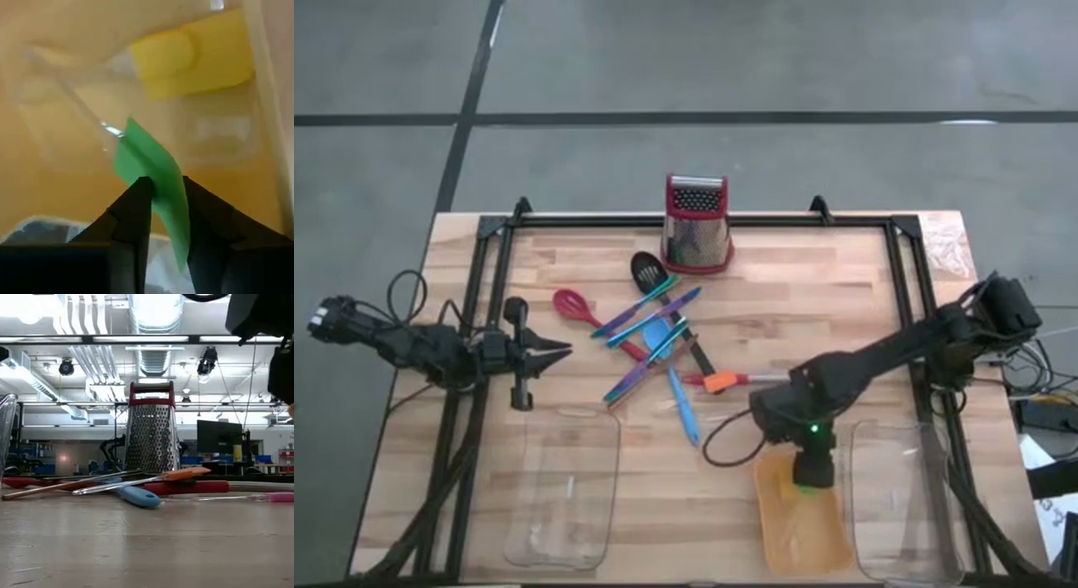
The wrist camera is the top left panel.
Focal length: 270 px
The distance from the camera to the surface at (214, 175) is 15.4 cm.
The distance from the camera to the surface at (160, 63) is 14.0 cm.
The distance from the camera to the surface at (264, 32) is 10.9 cm.
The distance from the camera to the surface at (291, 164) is 13.3 cm.
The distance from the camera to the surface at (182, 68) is 13.4 cm.
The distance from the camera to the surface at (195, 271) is 8.4 cm.
